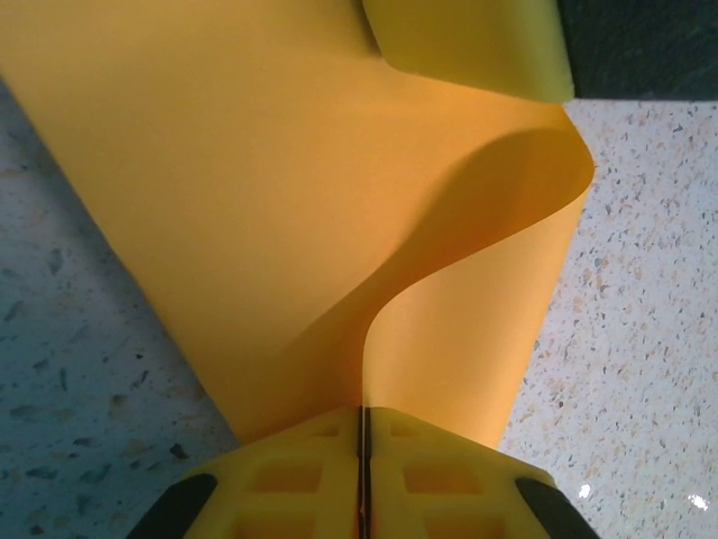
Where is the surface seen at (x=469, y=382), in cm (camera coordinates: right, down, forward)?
(2.7, 2.8, 10.7)

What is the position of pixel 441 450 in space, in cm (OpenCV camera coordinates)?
(1.3, 3.0, 7.1)

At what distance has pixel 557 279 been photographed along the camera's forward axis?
0.12 m

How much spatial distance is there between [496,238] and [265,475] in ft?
0.24

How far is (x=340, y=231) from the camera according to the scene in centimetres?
8.5

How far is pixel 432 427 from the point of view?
79 mm

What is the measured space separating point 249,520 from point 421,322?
5.3 centimetres

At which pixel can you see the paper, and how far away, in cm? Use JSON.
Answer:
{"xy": [281, 213], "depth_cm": 7.8}

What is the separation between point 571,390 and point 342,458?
3.77 inches

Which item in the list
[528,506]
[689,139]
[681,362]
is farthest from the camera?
[681,362]

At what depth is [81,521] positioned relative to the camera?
7.3 centimetres

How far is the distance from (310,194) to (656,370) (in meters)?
0.15

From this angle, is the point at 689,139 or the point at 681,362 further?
the point at 681,362

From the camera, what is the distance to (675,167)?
144 millimetres

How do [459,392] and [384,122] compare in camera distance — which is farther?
[459,392]

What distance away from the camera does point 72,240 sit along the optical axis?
2.59 inches

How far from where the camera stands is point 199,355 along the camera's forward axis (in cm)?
7.6

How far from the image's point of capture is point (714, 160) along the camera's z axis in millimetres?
155
